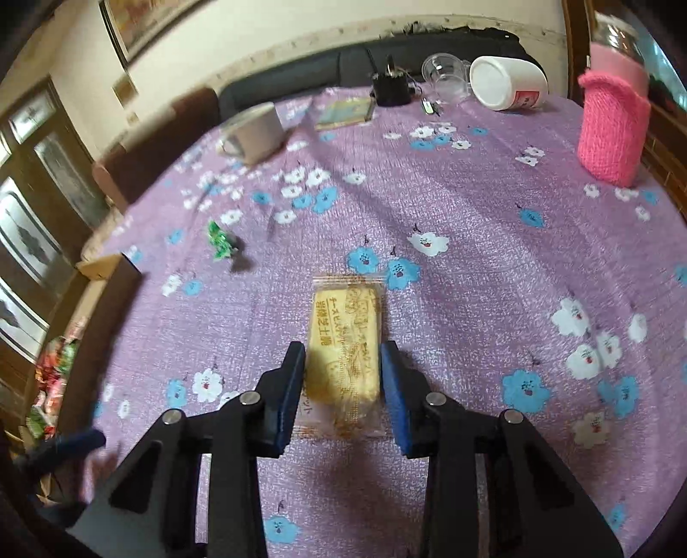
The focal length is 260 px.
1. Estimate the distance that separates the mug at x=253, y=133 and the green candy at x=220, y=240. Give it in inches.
Approx. 7.1 inches
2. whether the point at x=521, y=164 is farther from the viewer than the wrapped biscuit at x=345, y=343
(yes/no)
Yes
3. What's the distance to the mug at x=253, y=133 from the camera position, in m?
Approx. 0.278 metres
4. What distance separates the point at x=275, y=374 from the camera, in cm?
Approx. 9.5 centimetres
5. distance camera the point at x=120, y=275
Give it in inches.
Approx. 8.3 inches
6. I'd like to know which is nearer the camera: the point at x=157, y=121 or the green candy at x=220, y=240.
The green candy at x=220, y=240
